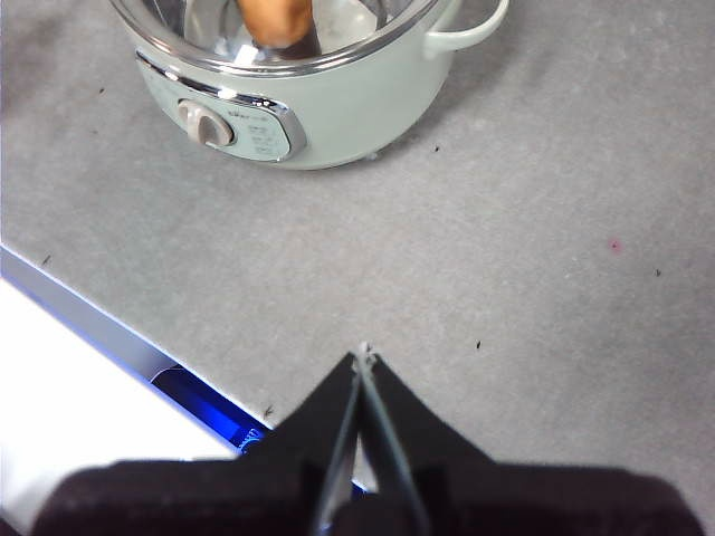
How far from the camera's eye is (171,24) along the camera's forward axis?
393mm

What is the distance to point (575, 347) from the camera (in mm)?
375

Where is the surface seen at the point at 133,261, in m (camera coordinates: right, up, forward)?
(-0.188, 0.004, 0.408)

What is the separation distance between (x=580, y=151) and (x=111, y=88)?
413 mm

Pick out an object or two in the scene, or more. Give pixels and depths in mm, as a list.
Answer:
- potato [275, 19]: 361 mm

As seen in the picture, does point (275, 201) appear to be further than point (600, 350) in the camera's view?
Yes

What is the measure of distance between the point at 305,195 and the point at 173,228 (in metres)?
0.111

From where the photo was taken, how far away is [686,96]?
1.406ft

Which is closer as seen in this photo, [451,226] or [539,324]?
[539,324]

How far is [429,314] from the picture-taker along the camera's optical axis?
1.272 ft

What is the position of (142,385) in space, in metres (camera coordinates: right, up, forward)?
(-0.168, -0.090, 0.381)

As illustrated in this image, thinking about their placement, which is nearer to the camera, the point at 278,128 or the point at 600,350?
the point at 278,128

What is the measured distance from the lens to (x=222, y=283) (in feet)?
1.316

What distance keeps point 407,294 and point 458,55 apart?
0.223m

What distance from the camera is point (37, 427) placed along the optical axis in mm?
373

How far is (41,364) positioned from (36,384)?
0.60 inches

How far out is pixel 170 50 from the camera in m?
0.308

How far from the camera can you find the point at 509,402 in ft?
1.203
